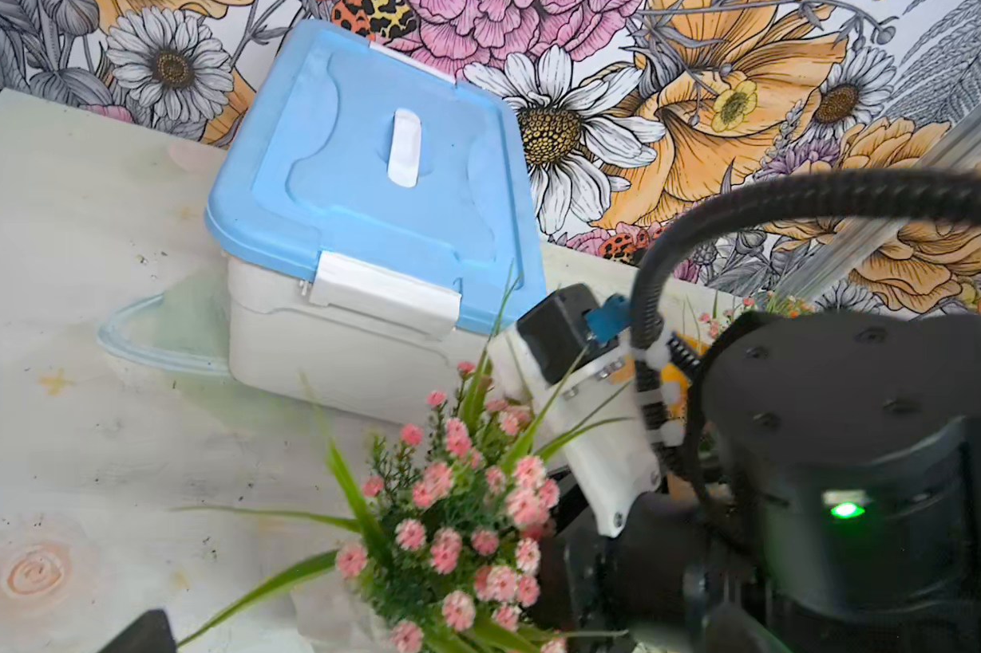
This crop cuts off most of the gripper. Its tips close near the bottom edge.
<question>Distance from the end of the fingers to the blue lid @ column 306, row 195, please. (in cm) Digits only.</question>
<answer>31.1</answer>
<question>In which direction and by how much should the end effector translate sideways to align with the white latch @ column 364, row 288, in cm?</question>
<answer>5.0 to the left</answer>
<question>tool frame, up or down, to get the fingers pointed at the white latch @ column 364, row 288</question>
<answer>down</answer>
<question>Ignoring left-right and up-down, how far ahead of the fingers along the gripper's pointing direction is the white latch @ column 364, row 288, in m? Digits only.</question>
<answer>0.245</answer>
